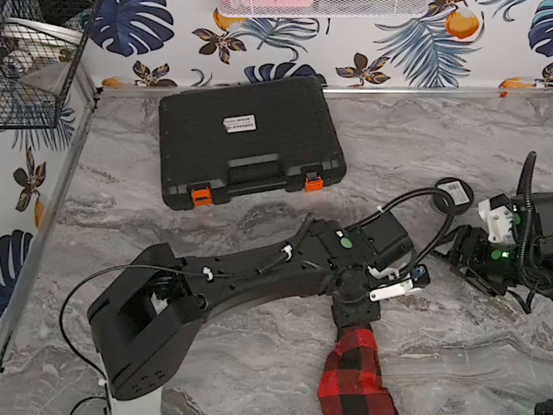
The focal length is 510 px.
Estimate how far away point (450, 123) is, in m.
1.185
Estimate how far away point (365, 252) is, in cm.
65.9
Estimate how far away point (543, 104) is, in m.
1.221
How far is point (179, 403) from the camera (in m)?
0.810
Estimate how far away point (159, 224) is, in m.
1.014
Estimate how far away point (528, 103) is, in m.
1.221
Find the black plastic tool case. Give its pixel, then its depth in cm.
(217, 145), 108.2 cm
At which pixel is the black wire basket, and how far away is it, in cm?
(7, 56), 85.3 cm
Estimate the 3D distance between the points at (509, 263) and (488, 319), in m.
0.232
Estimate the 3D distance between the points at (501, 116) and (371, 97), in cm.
31.1
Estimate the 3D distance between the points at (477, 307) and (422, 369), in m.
0.156
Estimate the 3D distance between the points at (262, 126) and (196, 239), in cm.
26.9
